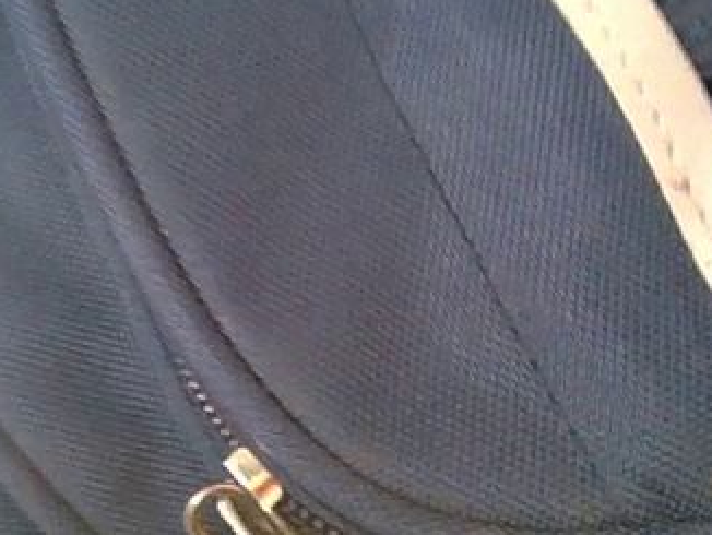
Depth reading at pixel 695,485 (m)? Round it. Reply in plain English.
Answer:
0.08 m from the camera.
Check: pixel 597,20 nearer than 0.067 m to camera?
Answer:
nope
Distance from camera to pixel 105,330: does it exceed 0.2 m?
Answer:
nope
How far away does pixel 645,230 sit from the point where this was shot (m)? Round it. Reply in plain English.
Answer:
I'd estimate 0.09 m.
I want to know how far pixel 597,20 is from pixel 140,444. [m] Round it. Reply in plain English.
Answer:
It's about 0.07 m.
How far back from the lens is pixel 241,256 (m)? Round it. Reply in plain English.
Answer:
That's 0.09 m.
